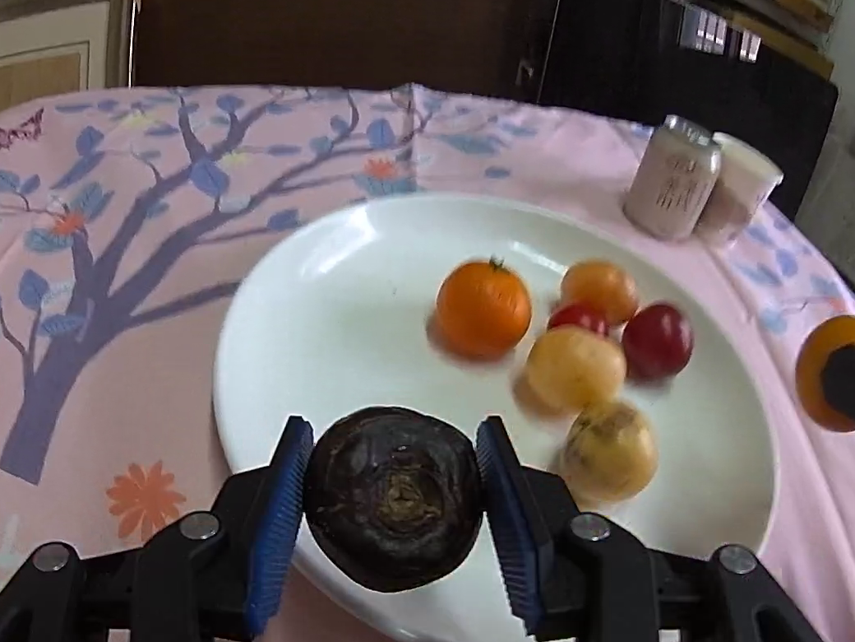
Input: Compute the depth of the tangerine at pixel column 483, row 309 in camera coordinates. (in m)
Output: Close to 0.220 m.
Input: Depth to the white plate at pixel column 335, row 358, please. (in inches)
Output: Around 8.9 in.
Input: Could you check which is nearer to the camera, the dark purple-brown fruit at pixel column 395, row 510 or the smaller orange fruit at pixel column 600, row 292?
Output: The dark purple-brown fruit is in front.
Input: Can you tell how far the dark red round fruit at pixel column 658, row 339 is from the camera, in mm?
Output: About 223 mm from the camera.
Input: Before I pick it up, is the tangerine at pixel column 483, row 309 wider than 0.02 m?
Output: yes
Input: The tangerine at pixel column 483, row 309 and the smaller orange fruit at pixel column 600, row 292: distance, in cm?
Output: About 6.9 cm.
